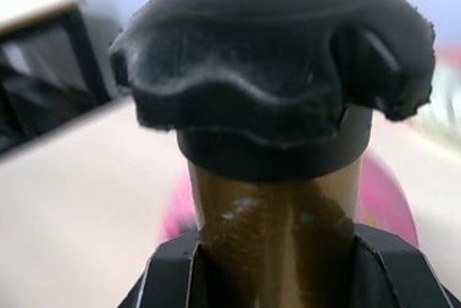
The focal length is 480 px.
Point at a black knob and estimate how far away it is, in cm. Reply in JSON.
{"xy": [251, 60], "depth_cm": 5.9}
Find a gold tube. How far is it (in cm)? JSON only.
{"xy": [276, 238], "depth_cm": 7.4}
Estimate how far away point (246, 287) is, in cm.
8.1
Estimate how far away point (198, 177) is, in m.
0.075
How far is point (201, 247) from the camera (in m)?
0.085
